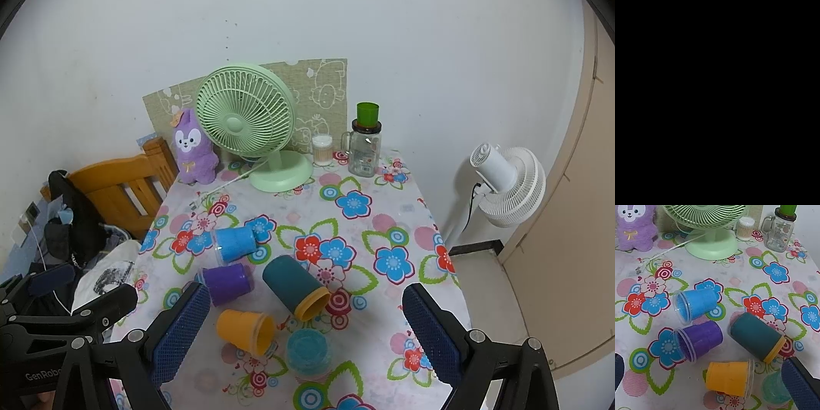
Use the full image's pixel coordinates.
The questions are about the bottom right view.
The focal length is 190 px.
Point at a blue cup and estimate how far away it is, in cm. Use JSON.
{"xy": [696, 301], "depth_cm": 39.3}
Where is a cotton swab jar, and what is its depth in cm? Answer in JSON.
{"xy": [744, 229], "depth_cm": 59.1}
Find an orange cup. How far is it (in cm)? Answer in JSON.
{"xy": [729, 377], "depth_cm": 29.8}
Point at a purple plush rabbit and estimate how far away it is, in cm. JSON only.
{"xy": [635, 220], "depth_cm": 50.3}
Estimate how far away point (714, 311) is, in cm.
45.0
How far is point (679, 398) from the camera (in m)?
0.33
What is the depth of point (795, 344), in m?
0.39
